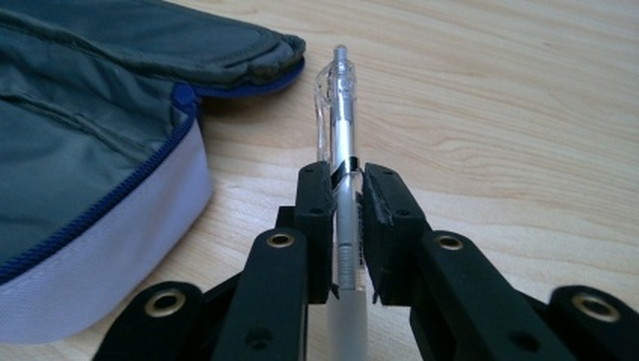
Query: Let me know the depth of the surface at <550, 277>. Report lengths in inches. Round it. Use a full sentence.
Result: In camera coordinates, the surface at <550, 277> has a depth of 6 inches.
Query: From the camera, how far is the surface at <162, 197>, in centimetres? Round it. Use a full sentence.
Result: The camera is separated from the surface at <162, 197> by 13 centimetres.
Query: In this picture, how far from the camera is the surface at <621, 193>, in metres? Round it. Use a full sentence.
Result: In this image, the depth of the surface at <621, 193> is roughly 0.18 metres.
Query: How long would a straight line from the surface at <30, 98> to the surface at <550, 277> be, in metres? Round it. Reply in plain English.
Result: Straight-line distance, the surface at <30, 98> to the surface at <550, 277>: 0.28 metres.
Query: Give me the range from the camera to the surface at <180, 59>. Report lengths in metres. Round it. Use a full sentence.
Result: In camera coordinates, the surface at <180, 59> has a depth of 0.16 metres.
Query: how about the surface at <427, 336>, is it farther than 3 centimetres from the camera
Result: Yes
